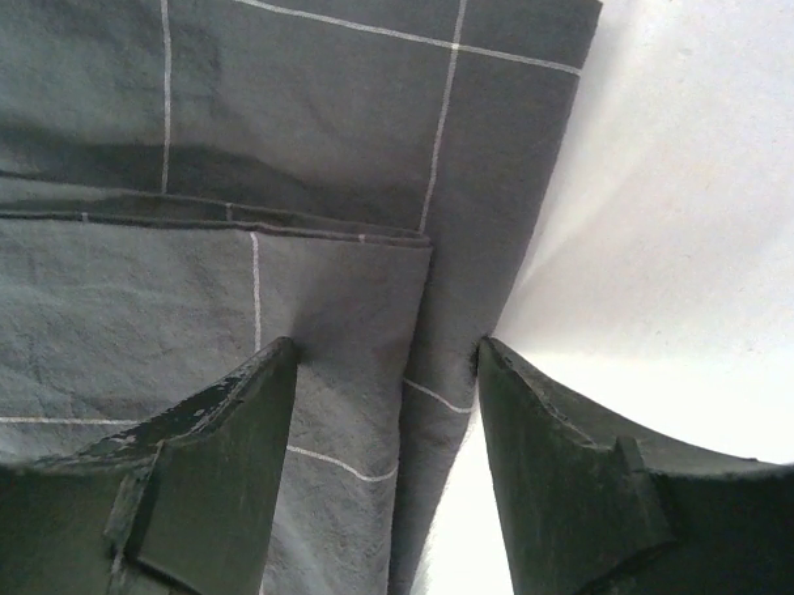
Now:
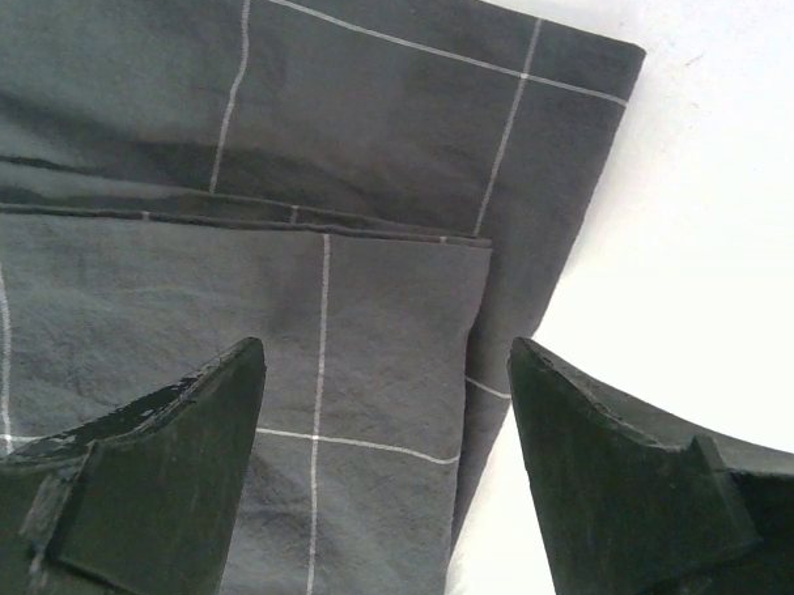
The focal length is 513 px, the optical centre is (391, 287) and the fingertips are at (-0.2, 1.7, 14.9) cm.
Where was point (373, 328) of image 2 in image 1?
[306, 329]
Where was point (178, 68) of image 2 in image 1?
[98, 70]
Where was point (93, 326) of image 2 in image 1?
[49, 319]
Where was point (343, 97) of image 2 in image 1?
[275, 86]
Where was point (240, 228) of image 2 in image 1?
[166, 227]
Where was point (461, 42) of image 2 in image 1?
[386, 14]
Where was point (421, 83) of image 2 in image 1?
[352, 64]
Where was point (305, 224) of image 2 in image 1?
[234, 222]
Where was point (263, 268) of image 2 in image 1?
[193, 267]
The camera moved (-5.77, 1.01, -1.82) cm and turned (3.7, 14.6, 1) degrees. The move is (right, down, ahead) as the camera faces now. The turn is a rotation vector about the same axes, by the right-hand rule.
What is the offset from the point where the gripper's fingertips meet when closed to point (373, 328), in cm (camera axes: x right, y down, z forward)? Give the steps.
Same point in image 1: (306, 329)
Lens distortion: small
With the camera's turn undone = (306, 329) rotated by (-3.7, -14.6, -1) degrees = (162, 370)
Shift in x = 162 − 373 = -211 px
Pixels from centre = 162 − 391 = -229 px
Depth = (focal length × move right − pixels from centre × move ahead) ÷ shift = (513 × (-5.77) − (-229) × (-1.82)) ÷ (-211) = (-2960.01 − 416.78) ÷ (-211) = -3376.79 ÷ (-211) = 16.0 cm
Right of the camera = (x − centre x) × depth ÷ focal length = (373 − 391) × 16.0 ÷ 513 = -0.6 cm
Down from the camera = (y − centre y) × depth ÷ focal length = (328 − 287) × 16.0 ÷ 513 = 1.3 cm
Offset = (right, down, depth) − fingertips = (-0.6, 1.3, 16.0) − (-0.2, 1.7, 14.9) = (-0.4, -0.4, 1.1) cm
Between the fingers? maybe
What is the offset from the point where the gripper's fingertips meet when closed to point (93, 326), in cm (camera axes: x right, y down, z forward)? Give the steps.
Same point in image 1: (49, 319)
Lens distortion: small
With the camera's turn undone = (49, 319) rotated by (-3.7, -14.6, -1) degrees = (-187, 374)
Shift in x = -187 − 93 = -280 px
Pixels from centre = -187 − 391 = -578 px
Depth = (focal length × move right − pixels from centre × move ahead) ÷ shift = (513 × (-5.77) − (-578) × (-1.82)) ÷ (-280) = (-2960.01 − 1051.96) ÷ (-280) = -4011.97 ÷ (-280) = 14.3 cm
Right of the camera = (x − centre x) × depth ÷ focal length = (93 − 391) × 14.3 ÷ 513 = -8.3 cm
Down from the camera = (y − centre y) × depth ÷ focal length = (326 − 287) × 14.3 ÷ 513 = 1.1 cm
Offset = (right, down, depth) − fingertips = (-8.3, 1.1, 14.3) − (-0.2, 1.7, 14.9) = (-8.1, -0.6, -0.6) cm
Between the fingers? no
